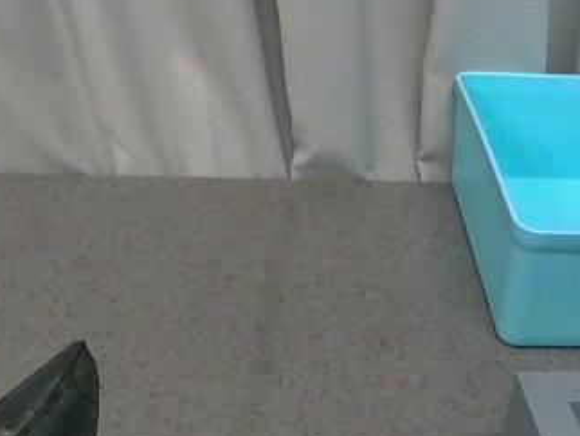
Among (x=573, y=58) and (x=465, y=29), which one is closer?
(x=465, y=29)

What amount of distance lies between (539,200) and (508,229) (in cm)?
22.3

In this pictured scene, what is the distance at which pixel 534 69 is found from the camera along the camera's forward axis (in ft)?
2.01

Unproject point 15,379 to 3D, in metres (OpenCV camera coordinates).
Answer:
(-0.173, 0.102, 0.458)

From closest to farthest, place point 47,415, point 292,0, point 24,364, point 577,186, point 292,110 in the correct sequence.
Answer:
point 47,415 < point 24,364 < point 292,0 < point 292,110 < point 577,186

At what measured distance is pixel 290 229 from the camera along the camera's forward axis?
23.59 inches

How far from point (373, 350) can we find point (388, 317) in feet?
0.11

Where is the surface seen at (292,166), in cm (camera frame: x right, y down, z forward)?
(0.3, -4.6, 65.4)

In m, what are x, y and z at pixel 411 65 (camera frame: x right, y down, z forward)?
(0.106, -0.132, 0.622)

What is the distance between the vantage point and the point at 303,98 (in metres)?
0.60

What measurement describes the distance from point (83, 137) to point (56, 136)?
0.076 ft

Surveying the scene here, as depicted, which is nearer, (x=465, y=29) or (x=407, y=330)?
(x=407, y=330)

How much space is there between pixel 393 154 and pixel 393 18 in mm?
126

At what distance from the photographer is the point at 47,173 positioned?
0.67 m

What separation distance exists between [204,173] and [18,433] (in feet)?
1.97

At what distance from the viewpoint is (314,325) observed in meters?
0.50

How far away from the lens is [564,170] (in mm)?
659

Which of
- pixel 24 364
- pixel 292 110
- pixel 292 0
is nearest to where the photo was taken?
pixel 24 364

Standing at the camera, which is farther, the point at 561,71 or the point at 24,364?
the point at 561,71

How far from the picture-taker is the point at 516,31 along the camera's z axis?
1.933ft

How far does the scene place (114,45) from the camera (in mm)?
609

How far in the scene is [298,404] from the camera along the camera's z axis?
43.9 centimetres

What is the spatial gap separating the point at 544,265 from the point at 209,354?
0.22 metres
